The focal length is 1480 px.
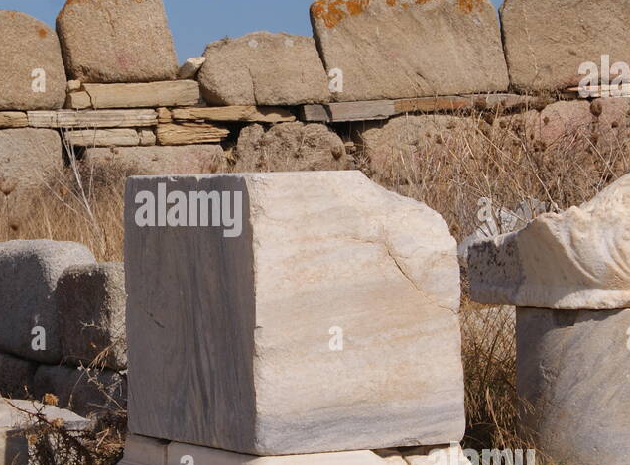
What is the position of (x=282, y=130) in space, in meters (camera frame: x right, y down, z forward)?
(-0.26, -0.82, 11.92)

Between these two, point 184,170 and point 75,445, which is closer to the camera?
point 75,445

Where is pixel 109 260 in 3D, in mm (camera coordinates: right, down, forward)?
(-1292, 174, 9250)

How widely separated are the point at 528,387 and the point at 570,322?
1.03 feet

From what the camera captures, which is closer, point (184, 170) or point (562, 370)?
point (562, 370)

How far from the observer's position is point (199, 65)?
474 inches

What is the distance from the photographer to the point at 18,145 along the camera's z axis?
11412 millimetres

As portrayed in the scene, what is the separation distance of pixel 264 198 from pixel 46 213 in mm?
5540

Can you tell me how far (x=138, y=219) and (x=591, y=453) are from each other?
1.87m

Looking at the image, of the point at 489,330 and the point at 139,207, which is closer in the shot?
the point at 139,207

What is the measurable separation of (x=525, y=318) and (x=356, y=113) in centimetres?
658

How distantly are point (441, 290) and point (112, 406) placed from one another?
2228 millimetres

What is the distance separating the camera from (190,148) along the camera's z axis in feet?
38.8

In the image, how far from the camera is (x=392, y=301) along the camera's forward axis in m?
5.01

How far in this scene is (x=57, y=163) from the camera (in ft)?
37.7

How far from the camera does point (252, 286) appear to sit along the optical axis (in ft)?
15.5

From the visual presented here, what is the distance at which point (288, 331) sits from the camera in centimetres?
478

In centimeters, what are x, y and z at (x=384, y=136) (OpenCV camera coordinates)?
(56, -78, 1212)

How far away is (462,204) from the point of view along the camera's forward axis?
9335 millimetres

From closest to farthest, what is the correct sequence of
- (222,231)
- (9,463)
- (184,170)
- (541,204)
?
(222,231) < (9,463) < (541,204) < (184,170)

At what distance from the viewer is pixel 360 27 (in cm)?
1220

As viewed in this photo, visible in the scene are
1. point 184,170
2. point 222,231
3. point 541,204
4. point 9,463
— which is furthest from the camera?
point 184,170

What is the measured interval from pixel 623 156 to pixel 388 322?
5.26 metres
